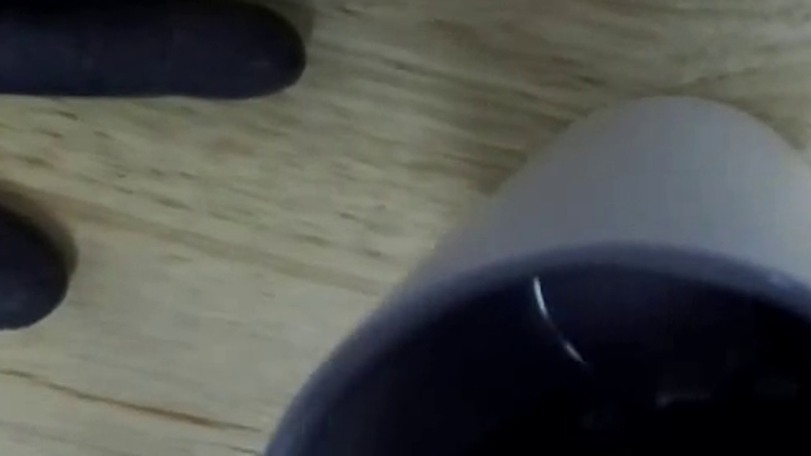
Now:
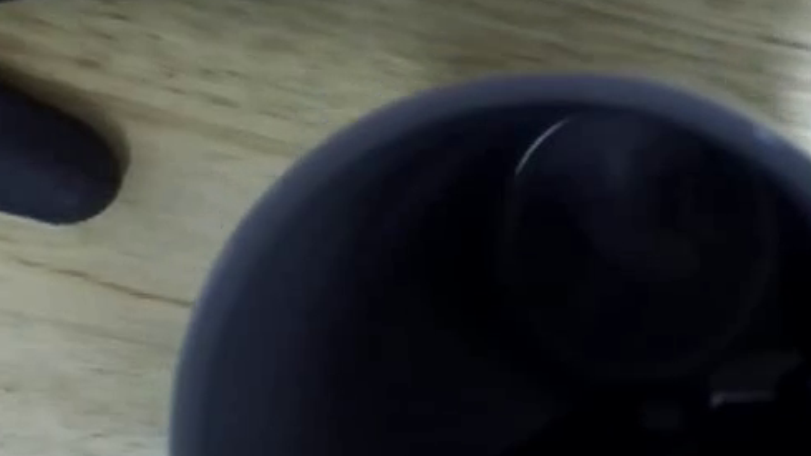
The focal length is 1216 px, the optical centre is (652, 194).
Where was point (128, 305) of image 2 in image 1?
[73, 407]
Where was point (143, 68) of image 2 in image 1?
[92, 168]
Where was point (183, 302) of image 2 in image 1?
[131, 405]
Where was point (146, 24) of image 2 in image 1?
[96, 123]
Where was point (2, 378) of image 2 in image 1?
out of view
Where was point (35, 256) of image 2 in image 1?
out of view
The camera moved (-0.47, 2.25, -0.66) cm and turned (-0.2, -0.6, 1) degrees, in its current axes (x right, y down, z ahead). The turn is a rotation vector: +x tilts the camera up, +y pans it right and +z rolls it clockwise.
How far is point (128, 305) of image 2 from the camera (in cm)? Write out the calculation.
Match in image 1: (73, 407)
Lens distortion: small
Corrected for the turn = (73, 407) rotated by (0.2, 0.6, -1) degrees = (93, 412)
Parallax in y = 412 - 305 = 107 px
Pixels from centre = 412 - 194 = 218 px
Depth = (focal length × move down - pixels from centre × move ahead) / parallax = (1216 × 2.25 - 218 × (-0.66)) / 107 = (2736 - (-143.88)) / 107 = 2879.88 / 107 = 26.9 cm
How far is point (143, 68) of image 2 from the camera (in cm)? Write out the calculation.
Match in image 1: (92, 168)
Lens distortion: small
Corrected for the turn = (92, 168) rotated by (0.2, 0.6, -1) degrees = (107, 174)
Parallax in y = 174 - 68 = 106 px
Pixels from centre = 174 - 194 = -20 px
Depth = (focal length × move down - pixels from centre × move ahead) / parallax = (1216 × 2.25 - (-20) × (-0.66)) / 106 = (2736 - 13.2) / 106 = 2722.8 / 106 = 25.7 cm
